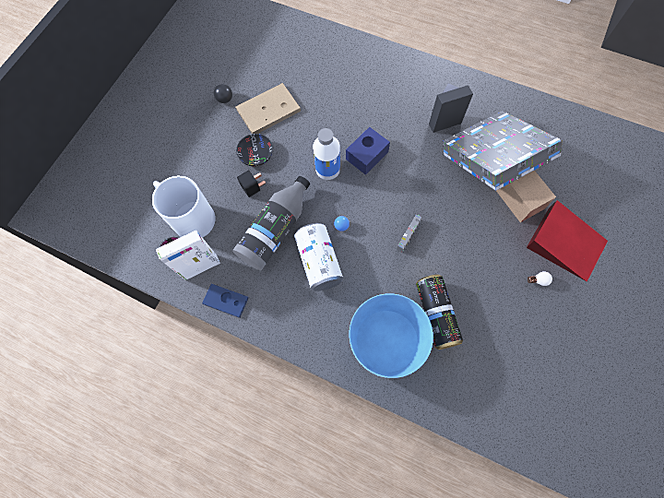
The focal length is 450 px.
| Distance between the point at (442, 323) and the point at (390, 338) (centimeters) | 10 |
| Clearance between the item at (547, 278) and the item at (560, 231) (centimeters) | 3 |
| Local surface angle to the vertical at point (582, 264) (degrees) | 72 |
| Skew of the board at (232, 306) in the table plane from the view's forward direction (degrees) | 65 |
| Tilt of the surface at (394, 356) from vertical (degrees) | 90 |
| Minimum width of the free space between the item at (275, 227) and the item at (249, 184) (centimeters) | 5 |
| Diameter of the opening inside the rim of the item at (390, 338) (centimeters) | 14 |
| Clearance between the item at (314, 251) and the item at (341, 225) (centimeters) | 2 |
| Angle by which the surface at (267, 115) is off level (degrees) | 0 |
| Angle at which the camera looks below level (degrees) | 70 |
